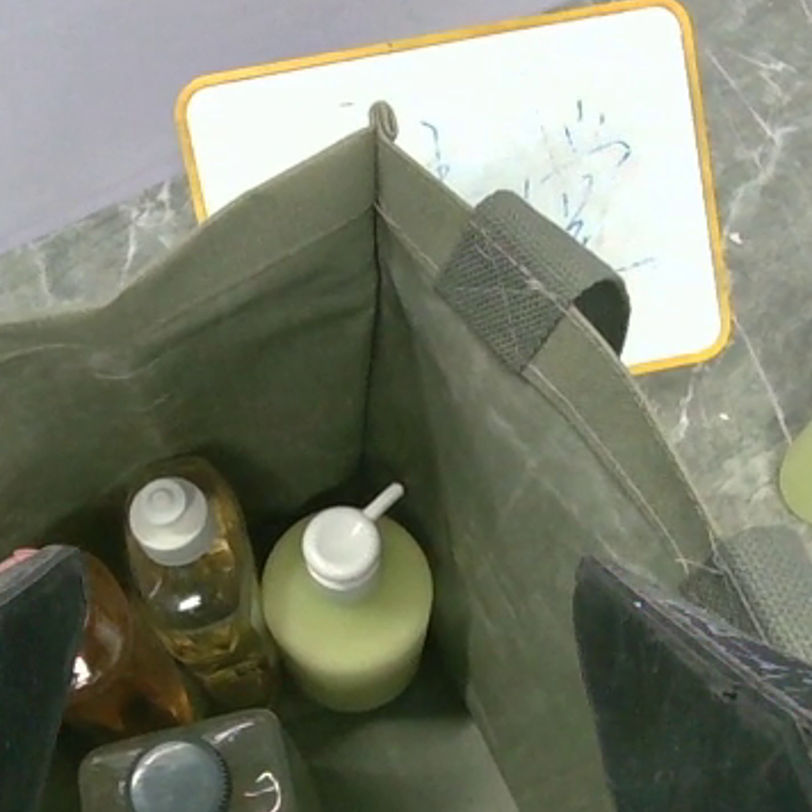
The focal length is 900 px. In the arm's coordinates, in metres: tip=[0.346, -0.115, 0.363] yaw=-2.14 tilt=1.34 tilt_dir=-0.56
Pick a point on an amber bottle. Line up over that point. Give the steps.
Amber bottle: at (190, 594)
Going straight down, the gripper lands at: (370, 800)
Error right in the image ≈ -0.070 m
Error up in the image ≈ 0.062 m
Image right, in the arm's axes = (cos(yaw), sin(yaw)) = (cos(-2.14), sin(-2.14)) = (-0.539, -0.842)
Image up, in the arm's axes = (-sin(yaw), cos(yaw)) = (0.842, -0.539)
Move = error right × image right + error up × image up = -0.070 × (-0.539, -0.842) + 0.062 × (0.842, -0.539) = (0.090, 0.026) m
Target = tip + move = (0.346, -0.115) + (0.090, 0.026) = (0.436, -0.089) m
Length of the move = √(0.090² + 0.026²) = 0.094 m
Lined up already (within 0.02 m)? 0.094 ≥ 0.02, so no
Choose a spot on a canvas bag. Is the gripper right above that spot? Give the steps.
Canvas bag: at (272, 363)
Going straight down, the gripper lands at: (370, 800)
Error right in the image ≈ -0.035 m
Error up in the image ≈ 0.139 m
Image right, in the arm's axes = (cos(yaw), sin(yaw)) = (cos(-2.14), sin(-2.14)) = (-0.539, -0.842)
Image up, in the arm's axes = (-sin(yaw), cos(yaw)) = (0.842, -0.539)
Move = error right × image right + error up × image up = -0.035 × (-0.539, -0.842) + 0.139 × (0.842, -0.539) = (0.136, -0.045) m
Target = tip + move = (0.346, -0.115) + (0.136, -0.045) = (0.482, -0.160) m
Length of the move = √(0.136² + (-0.045)²) = 0.143 m
Lined up (within 0.02 m)? 0.143 ≥ 0.02, so no
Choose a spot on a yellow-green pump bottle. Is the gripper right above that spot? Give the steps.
Yellow-green pump bottle: at (350, 612)
Going straight down, the gripper lands at: (370, 800)
Error right in the image ≈ -0.007 m
Error up in the image ≈ 0.062 m
Image right, in the arm's axes = (cos(yaw), sin(yaw)) = (cos(-2.14), sin(-2.14)) = (-0.539, -0.842)
Image up, in the arm's axes = (-sin(yaw), cos(yaw)) = (0.842, -0.539)
Move = error right × image right + error up × image up = -0.007 × (-0.539, -0.842) + 0.062 × (0.842, -0.539) = (0.056, -0.028) m
Target = tip + move = (0.346, -0.115) + (0.056, -0.028) = (0.402, -0.143) m
Length of the move = √(0.056² + (-0.028)²) = 0.063 m
Lined up (within 0.02 m)? 0.063 ≥ 0.02, so no
